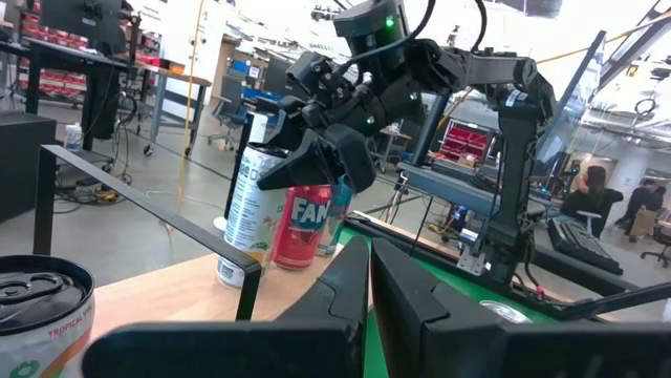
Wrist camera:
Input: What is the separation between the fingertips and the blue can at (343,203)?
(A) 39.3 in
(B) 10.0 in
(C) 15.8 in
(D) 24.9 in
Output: C
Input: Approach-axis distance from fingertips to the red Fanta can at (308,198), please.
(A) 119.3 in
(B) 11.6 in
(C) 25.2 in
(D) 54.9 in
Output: B
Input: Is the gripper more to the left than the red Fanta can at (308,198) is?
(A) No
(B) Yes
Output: A
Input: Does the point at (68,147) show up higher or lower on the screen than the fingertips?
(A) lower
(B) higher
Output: B
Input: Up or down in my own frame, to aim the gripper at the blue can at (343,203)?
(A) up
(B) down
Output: B
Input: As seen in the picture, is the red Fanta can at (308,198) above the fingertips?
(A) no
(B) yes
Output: B
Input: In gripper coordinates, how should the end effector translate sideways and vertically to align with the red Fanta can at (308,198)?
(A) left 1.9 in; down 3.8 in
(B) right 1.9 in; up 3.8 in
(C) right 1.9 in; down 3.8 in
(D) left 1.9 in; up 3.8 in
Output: A
